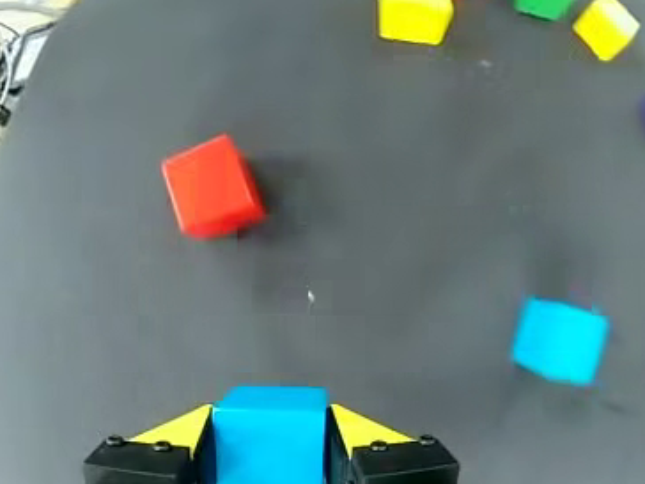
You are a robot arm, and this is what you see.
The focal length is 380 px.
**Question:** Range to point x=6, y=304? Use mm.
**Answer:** Around 162 mm.

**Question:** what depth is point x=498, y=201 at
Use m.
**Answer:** Around 0.161 m.

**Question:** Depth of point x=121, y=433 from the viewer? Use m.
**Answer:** Around 0.154 m.

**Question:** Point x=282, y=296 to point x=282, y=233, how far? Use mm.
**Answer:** Around 28 mm.

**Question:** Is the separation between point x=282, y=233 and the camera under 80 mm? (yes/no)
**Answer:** No.

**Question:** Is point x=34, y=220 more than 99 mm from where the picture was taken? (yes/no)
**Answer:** Yes.

